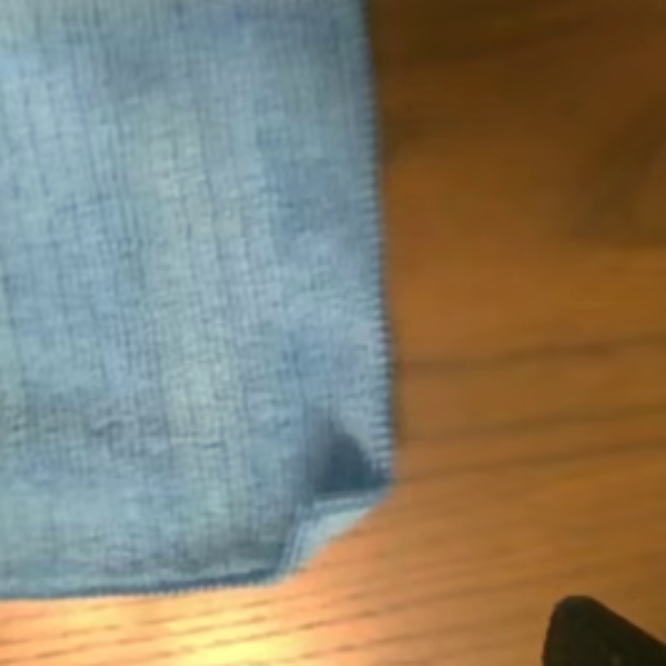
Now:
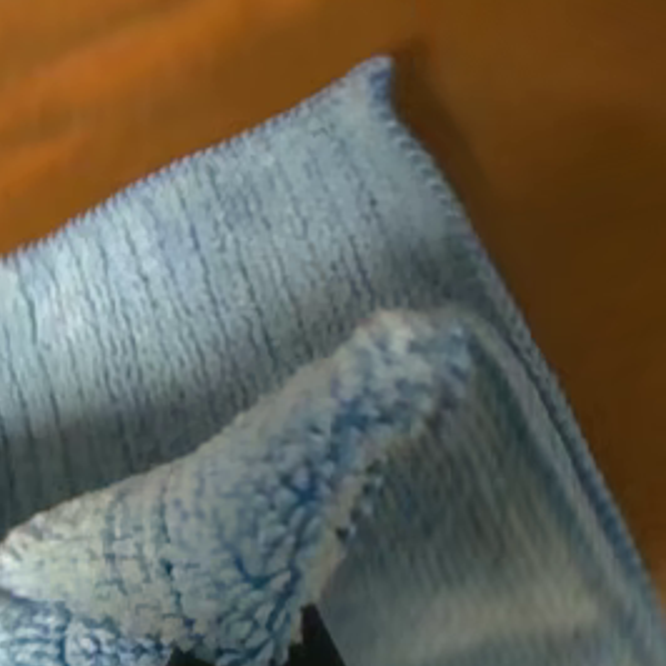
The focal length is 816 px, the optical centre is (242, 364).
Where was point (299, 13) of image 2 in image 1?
out of view
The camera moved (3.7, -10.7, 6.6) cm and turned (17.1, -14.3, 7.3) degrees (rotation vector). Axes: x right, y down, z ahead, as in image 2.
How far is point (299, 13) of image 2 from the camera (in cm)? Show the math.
Same point in image 1: out of view, so can't triangulate
Depth ≈ 17.2 cm
